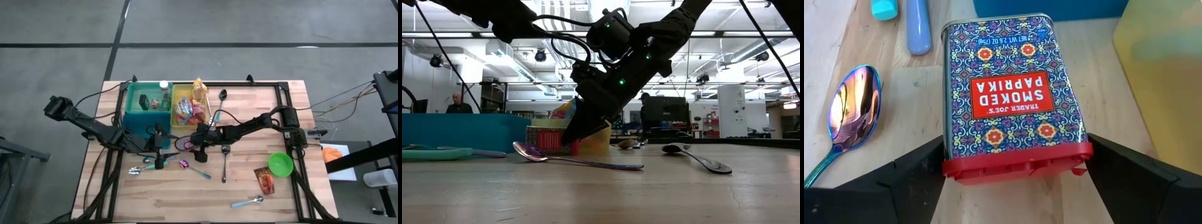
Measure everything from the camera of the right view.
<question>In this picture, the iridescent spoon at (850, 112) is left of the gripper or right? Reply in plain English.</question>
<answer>With respect to the fingers, the iridescent spoon at (850, 112) is located on the left.</answer>
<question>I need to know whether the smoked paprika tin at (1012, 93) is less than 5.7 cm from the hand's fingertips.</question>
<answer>Yes</answer>
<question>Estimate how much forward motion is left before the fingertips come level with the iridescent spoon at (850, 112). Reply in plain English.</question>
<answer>Counting only the direction the gripper points, the iridescent spoon at (850, 112) is ahead of the jaw tips by 1.5 cm.</answer>
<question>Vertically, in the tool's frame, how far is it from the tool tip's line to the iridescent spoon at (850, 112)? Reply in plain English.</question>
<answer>The up/down move of the end effector in its own frame that lines it up with the iridescent spoon at (850, 112) is 1.3 cm up.</answer>
